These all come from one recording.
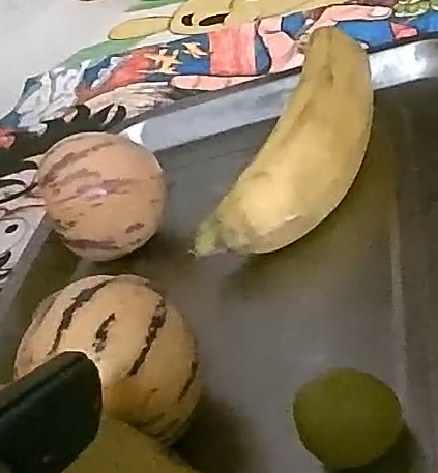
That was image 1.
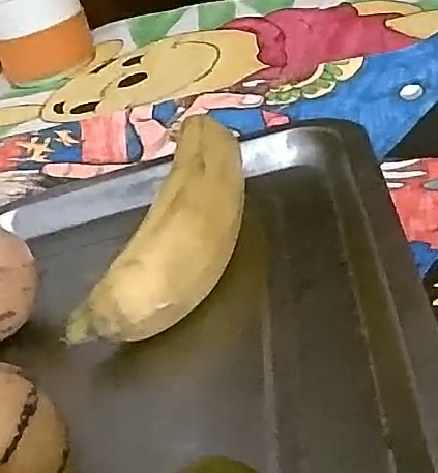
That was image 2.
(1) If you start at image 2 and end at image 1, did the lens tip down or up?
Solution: down
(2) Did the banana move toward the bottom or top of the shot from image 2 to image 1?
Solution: top
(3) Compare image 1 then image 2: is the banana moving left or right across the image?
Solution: left
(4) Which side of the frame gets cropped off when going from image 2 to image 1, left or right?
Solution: right
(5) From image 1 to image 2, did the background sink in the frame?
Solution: yes
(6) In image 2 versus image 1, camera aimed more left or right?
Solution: right
